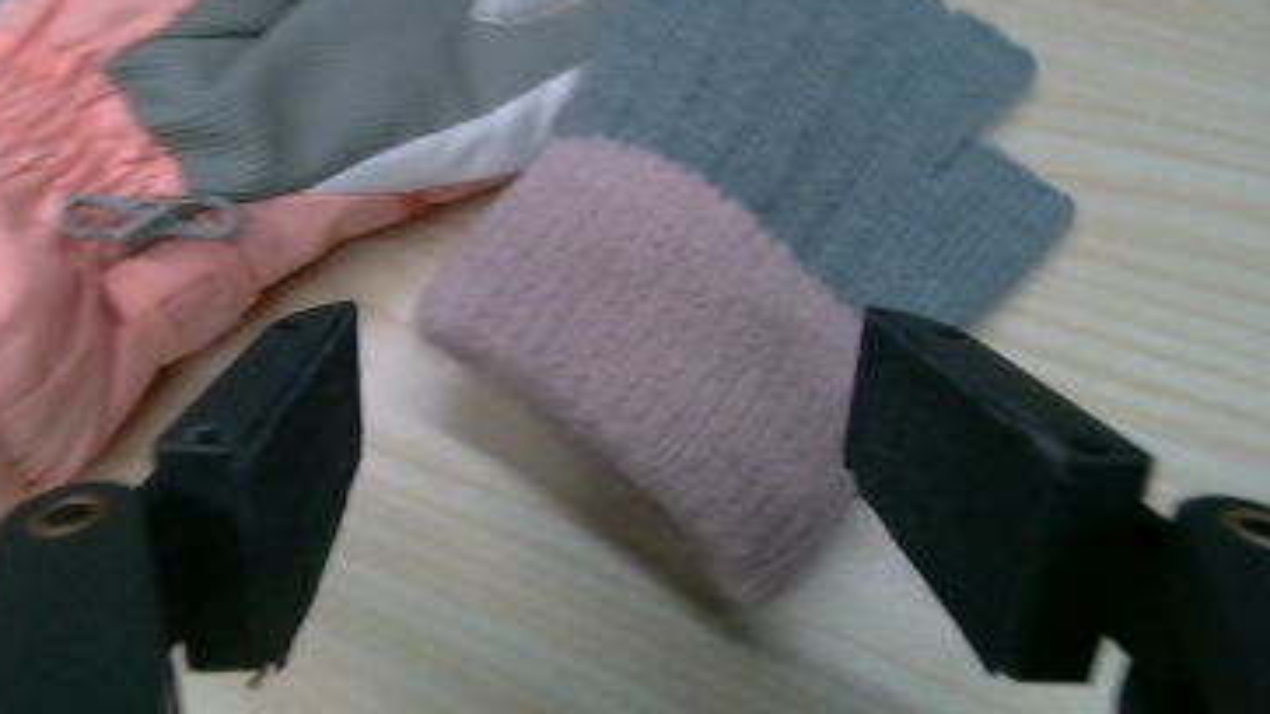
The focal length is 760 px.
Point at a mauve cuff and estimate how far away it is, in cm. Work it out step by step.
Pixel: (621, 299)
Edge pixels: (503, 200), (848, 497)
Size in pixels = sqrt((848 - 503)^2 + (497 - 200)^2) = 455 px
True size: about 8.1 cm
Distance from the camera = focal length * true size / size in pixels = 760 * 8.1 / 455 = 13.5 cm
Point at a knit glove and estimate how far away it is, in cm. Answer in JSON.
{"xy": [764, 190], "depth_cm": 15.5}
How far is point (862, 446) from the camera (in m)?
0.09
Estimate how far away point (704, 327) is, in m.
0.14
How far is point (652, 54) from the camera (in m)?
0.17
